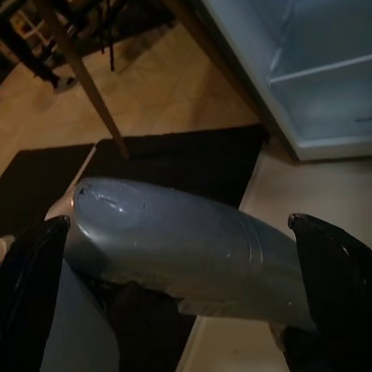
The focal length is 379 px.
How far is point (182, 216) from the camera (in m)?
0.308
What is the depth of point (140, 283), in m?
0.292
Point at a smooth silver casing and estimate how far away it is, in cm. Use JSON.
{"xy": [177, 244], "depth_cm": 28.9}
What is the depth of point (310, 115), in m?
0.863
